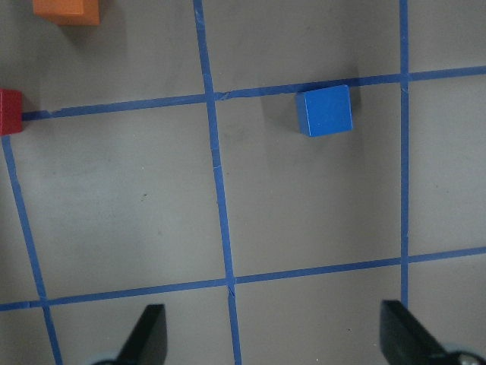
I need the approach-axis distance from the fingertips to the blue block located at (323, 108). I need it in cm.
About 23 cm
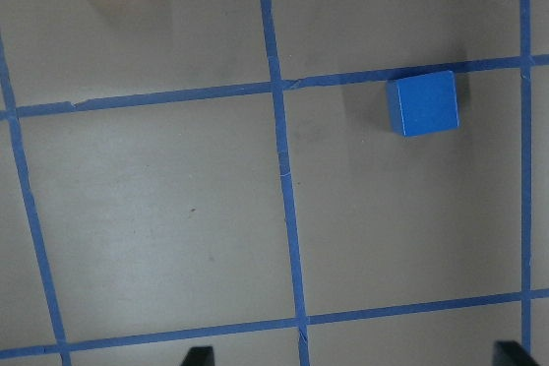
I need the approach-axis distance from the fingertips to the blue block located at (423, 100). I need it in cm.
About 24 cm
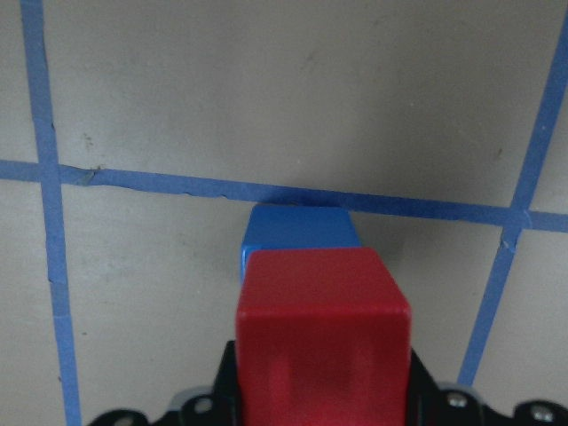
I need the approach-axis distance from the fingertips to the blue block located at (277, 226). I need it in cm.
About 3 cm
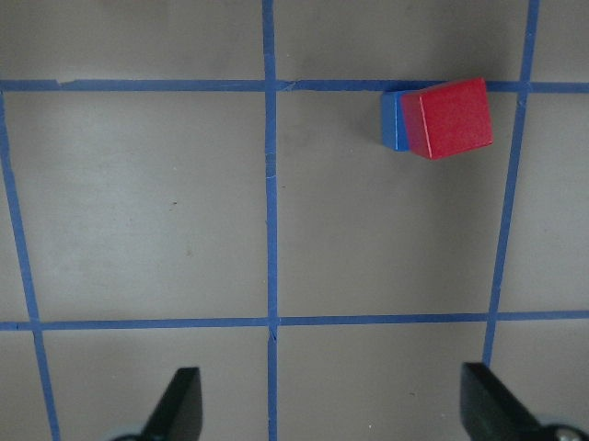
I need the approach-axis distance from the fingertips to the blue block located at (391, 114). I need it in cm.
About 22 cm
